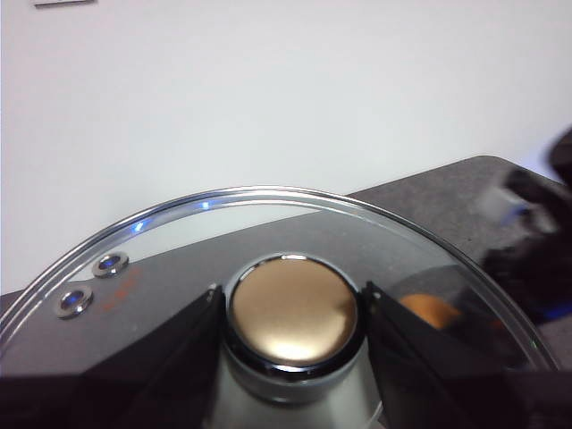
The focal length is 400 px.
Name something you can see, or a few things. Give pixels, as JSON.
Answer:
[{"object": "lid", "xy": [269, 232]}]

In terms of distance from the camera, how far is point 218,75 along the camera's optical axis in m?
0.73

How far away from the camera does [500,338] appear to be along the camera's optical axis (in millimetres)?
182

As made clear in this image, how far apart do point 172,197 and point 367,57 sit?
1.599 ft

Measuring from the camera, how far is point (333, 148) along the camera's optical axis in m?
0.92

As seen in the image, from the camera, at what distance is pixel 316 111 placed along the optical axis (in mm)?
850

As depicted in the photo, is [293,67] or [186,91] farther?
[293,67]

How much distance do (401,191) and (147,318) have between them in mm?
888

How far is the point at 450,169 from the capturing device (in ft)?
3.54

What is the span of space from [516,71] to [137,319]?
112.0 cm

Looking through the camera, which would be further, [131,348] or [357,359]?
[357,359]

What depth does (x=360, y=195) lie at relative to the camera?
3.286ft

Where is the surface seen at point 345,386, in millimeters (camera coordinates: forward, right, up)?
(128, 17, -54)

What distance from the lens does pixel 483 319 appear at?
0.19 metres

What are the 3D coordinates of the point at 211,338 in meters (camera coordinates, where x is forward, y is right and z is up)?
(0.110, -0.022, -0.033)

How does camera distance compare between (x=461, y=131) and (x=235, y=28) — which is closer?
(x=235, y=28)

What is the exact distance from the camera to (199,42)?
682 mm

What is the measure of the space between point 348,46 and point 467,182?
0.47m
